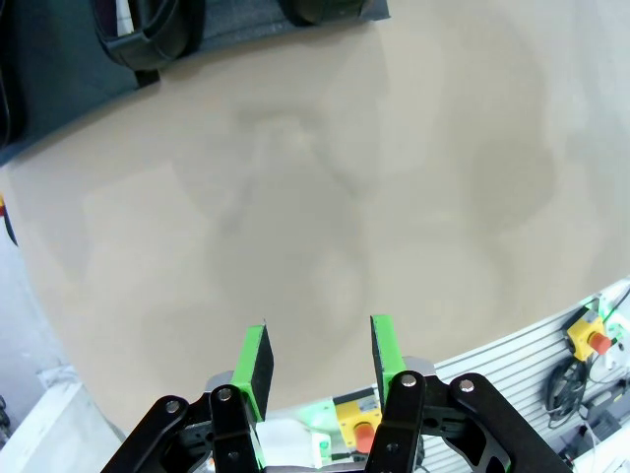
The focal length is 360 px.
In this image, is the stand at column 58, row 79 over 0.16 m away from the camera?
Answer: Yep
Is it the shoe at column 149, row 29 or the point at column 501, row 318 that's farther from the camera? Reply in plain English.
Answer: Of the shoe at column 149, row 29 and the point at column 501, row 318, the one farther from the camera is the point at column 501, row 318.
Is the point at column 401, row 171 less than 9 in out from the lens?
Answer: Nope
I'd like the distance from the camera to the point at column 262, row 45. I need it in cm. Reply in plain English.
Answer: The point at column 262, row 45 sits 31.4 cm from the camera.
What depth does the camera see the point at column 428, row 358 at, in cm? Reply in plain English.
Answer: Relative to the camera, the point at column 428, row 358 sits at a depth of 42.0 cm.
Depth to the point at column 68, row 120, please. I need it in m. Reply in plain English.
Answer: Seen from the camera, the point at column 68, row 120 lies at a depth of 0.256 m.
